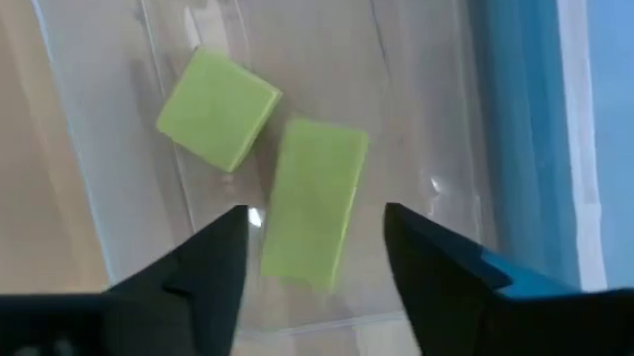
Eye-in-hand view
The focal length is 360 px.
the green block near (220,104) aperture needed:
3.0 cm
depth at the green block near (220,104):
11.7 cm
